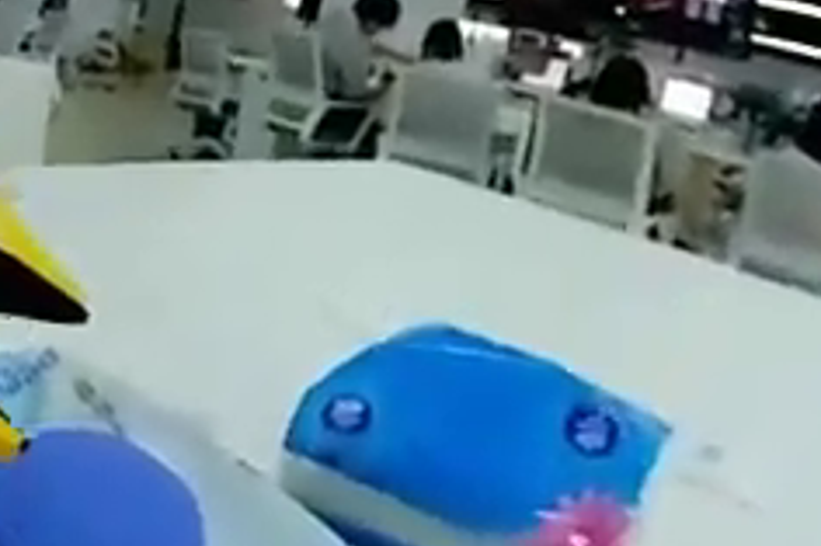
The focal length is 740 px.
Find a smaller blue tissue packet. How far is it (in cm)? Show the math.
Position in the image: (464, 460)
Edge pixels: (309, 395), (633, 530)
Span in the image = sqrt((633 - 309)**2 + (530 - 395)**2) = 351 px
Physical span ~ 12.5 cm
Depth = focal length * physical span / span in the image = 740 * 12.5 / 351 = 26.4 cm
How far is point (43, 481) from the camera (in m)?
0.213
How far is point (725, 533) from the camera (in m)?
0.304
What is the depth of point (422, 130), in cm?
319.5
